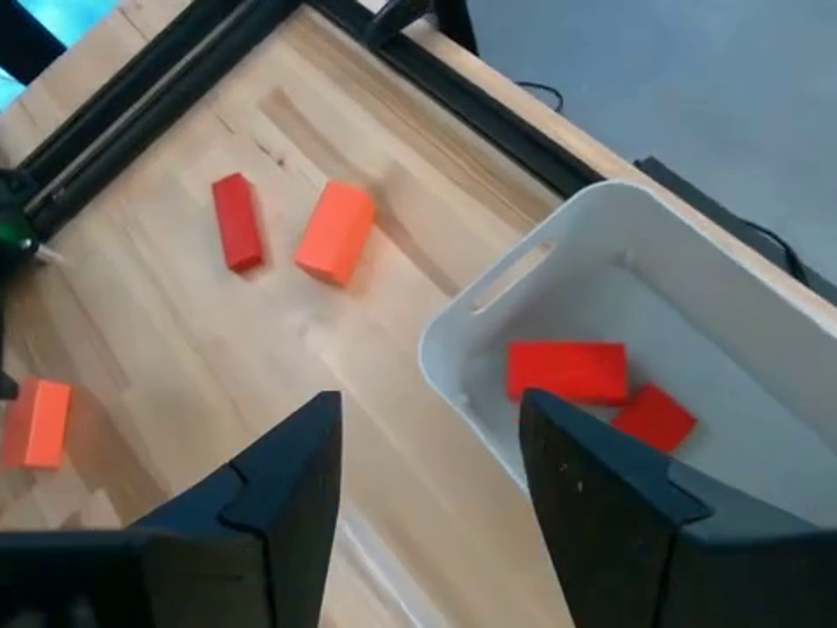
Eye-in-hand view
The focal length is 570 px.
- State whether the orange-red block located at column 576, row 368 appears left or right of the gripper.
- right
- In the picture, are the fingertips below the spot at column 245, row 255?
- yes
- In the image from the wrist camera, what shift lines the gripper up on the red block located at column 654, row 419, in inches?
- right: 5.1 inches / down: 3.8 inches
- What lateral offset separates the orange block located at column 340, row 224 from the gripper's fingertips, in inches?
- left: 1.5 inches
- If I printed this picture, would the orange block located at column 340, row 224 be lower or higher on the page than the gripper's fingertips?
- higher
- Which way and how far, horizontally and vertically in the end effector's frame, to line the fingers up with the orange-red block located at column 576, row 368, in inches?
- right: 3.5 inches / down: 2.9 inches
